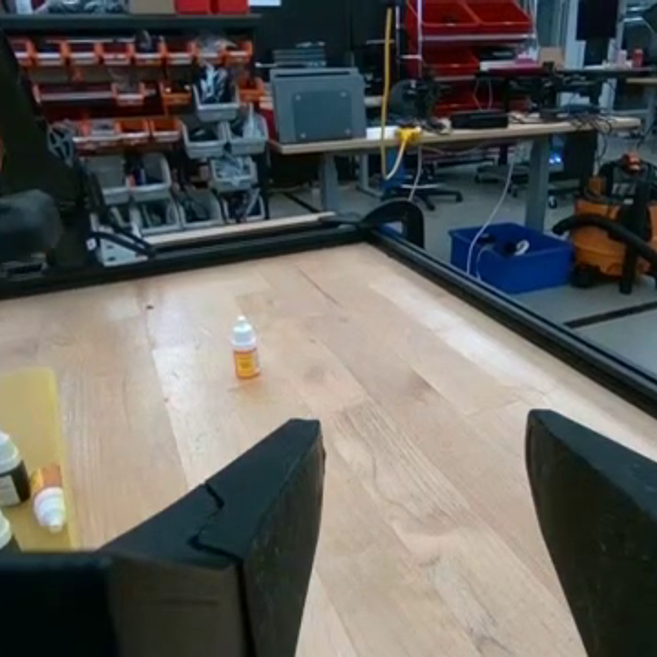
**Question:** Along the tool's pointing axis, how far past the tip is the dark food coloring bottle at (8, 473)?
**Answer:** For the fingertips to be even with the dark food coloring bottle at (8, 473), the arm must advance 17.4 cm.

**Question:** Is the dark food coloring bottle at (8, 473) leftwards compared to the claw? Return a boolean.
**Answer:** True

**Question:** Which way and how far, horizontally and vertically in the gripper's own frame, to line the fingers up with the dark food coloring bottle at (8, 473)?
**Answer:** The sideways and vertical offset from the gripper's axis to the dark food coloring bottle at (8, 473) is 20.6 cm left and 12.8 cm down.

